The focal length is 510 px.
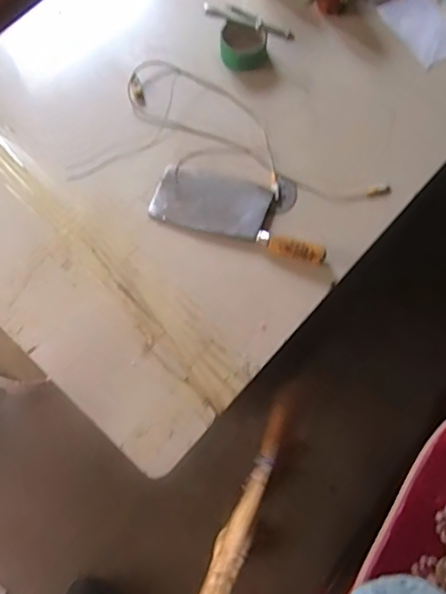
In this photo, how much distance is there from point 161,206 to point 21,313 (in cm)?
28.3

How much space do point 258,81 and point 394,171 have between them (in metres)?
0.29

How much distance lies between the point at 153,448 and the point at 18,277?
348mm

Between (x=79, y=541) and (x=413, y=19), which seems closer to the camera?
(x=413, y=19)

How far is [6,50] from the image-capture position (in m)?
0.95

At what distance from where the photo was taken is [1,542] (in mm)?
1109

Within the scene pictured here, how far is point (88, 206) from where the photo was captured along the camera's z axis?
85.1 centimetres

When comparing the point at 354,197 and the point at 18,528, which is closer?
the point at 354,197

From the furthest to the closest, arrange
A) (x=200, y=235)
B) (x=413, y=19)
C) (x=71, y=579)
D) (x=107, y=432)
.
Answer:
(x=71, y=579), (x=413, y=19), (x=200, y=235), (x=107, y=432)

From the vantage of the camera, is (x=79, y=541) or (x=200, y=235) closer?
(x=200, y=235)

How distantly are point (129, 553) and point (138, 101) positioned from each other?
89.1cm

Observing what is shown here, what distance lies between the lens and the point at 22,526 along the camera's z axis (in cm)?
111.9

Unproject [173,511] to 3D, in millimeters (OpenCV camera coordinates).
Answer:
(-104, 449, 1067)

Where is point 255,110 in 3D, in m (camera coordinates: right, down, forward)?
(0.056, -0.326, 0.885)

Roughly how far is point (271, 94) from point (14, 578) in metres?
1.10

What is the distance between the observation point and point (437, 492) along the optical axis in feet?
2.67

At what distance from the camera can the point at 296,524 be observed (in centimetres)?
108.2

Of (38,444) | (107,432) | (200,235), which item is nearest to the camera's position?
(107,432)

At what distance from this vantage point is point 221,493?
104.4 centimetres

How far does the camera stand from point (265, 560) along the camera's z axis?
42.00 inches

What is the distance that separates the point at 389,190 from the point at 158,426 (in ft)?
1.73

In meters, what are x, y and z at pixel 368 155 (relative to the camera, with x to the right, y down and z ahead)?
(0.247, -0.240, 0.859)

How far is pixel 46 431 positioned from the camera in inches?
46.72
